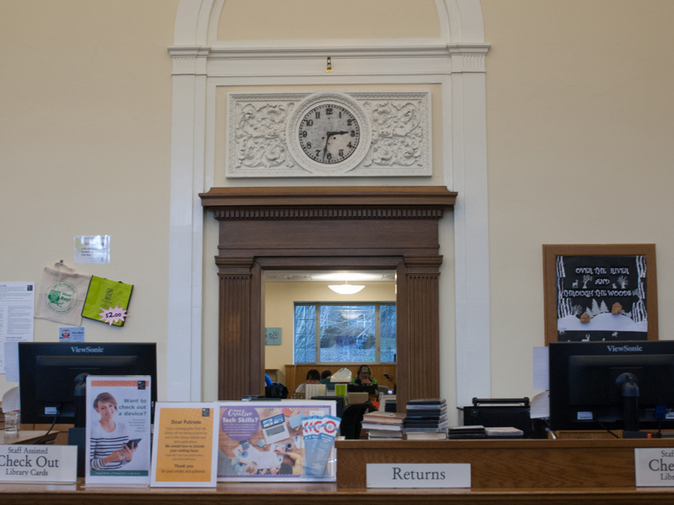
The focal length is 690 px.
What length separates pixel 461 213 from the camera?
4.99 m

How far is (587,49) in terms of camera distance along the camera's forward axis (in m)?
5.09

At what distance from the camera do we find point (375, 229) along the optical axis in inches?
198

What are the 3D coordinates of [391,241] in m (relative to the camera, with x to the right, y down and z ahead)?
(0.39, -0.08, 5.02)

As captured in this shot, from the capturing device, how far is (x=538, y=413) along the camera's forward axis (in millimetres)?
2975

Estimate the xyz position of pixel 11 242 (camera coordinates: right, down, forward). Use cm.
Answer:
(-239, -7, 508)

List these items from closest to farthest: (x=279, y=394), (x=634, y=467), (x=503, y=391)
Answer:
(x=634, y=467) < (x=503, y=391) < (x=279, y=394)

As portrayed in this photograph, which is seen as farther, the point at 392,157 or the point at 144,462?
the point at 392,157

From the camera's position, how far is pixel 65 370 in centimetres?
293

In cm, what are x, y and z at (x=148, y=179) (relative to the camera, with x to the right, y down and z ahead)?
(-138, -54, 510)

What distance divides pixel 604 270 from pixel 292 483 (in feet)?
10.8

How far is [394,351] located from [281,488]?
893 centimetres

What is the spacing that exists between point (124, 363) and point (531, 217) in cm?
319

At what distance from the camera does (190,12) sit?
17.1 feet

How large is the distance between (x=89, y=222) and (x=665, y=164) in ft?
13.8

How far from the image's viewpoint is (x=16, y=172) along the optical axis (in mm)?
5136

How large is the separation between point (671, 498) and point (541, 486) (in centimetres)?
42

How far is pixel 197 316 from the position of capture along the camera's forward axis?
498 cm

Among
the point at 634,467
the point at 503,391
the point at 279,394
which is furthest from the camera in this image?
the point at 279,394

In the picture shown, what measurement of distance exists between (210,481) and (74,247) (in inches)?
125

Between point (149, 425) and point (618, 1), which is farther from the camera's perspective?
point (618, 1)

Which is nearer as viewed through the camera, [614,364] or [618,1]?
[614,364]

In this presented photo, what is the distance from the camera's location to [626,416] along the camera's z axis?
8.89 ft
